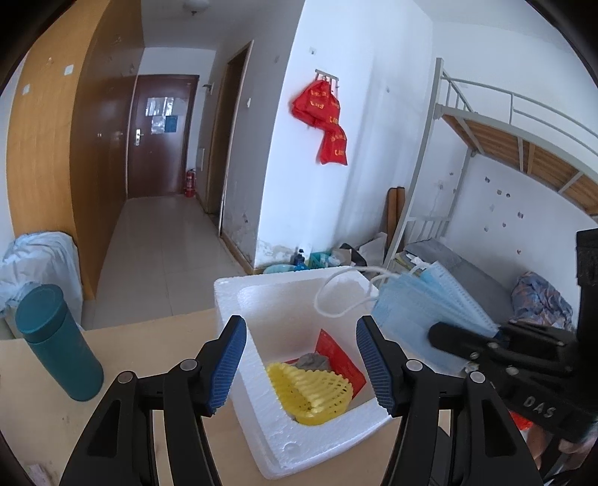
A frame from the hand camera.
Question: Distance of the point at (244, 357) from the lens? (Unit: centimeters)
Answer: 14.5 cm

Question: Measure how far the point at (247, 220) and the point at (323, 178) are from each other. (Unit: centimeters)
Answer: 63.7 cm

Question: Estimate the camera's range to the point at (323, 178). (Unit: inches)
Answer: 63.1 in

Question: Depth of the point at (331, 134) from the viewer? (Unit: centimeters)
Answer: 136.3 cm

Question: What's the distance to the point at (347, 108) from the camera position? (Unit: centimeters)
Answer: 137.9 cm

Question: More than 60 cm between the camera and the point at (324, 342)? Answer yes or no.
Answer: No

